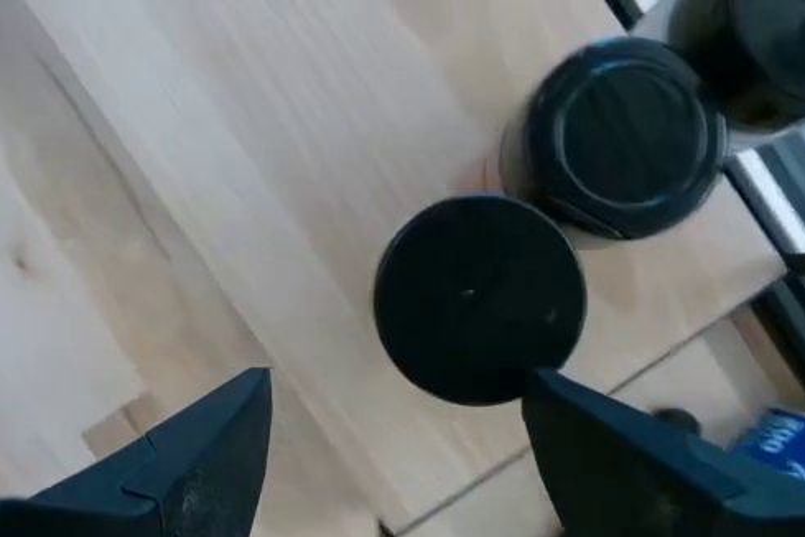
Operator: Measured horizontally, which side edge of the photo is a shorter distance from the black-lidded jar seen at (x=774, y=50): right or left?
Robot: right
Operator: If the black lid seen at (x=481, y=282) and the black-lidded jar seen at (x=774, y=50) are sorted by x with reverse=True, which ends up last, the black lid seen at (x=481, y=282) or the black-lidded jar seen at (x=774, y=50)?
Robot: the black lid
